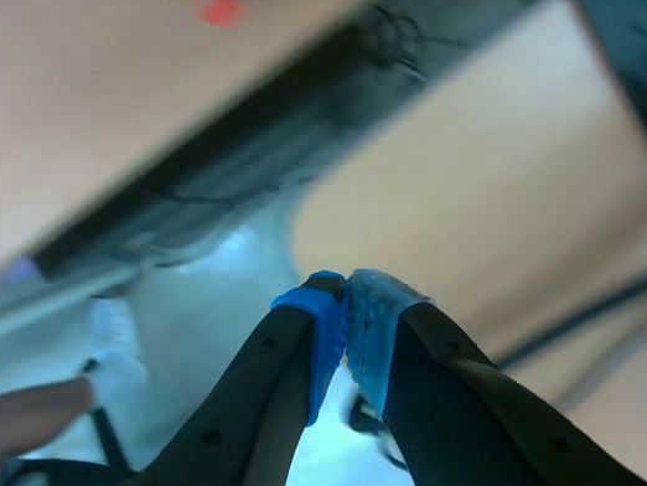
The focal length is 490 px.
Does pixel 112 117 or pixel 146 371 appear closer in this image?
pixel 112 117

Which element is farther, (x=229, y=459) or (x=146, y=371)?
(x=146, y=371)

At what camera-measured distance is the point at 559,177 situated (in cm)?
32.8

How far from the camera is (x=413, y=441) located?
0.322 feet

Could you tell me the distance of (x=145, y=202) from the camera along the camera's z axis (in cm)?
59.6

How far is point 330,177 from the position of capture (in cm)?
35.8

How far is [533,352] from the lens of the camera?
1.052 ft

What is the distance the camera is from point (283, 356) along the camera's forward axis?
0.281ft

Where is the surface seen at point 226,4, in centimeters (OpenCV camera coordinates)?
(-7.0, -17.2, 35.8)

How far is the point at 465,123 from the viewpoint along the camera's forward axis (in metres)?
0.333

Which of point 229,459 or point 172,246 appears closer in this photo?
point 229,459

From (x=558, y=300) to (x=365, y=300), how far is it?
0.892 feet

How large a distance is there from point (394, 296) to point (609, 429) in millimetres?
323

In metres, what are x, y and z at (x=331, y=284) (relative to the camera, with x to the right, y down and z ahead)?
(0.002, 0.010, 0.120)

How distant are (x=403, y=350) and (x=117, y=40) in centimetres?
36.9

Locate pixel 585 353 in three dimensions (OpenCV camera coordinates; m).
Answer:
(0.182, 0.077, 0.339)

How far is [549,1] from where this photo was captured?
12.34 inches

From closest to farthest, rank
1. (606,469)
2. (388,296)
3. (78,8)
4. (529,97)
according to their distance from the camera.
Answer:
(606,469) → (388,296) → (529,97) → (78,8)

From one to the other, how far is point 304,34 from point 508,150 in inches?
6.48

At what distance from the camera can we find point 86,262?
0.673 meters

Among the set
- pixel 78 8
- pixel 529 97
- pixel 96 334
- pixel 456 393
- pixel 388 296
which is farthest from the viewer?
pixel 96 334

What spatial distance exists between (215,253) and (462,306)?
3.035 ft

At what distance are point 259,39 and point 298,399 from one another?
323 mm
